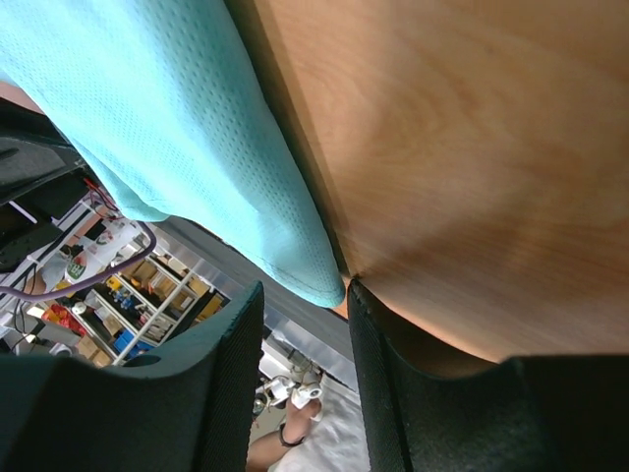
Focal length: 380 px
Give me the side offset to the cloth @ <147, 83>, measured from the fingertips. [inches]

1.3 left

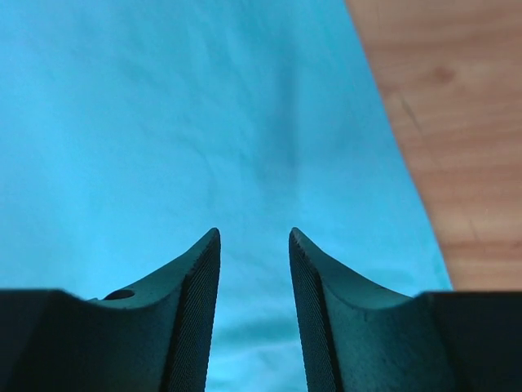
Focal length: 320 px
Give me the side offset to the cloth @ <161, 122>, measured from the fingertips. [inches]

2.2 left

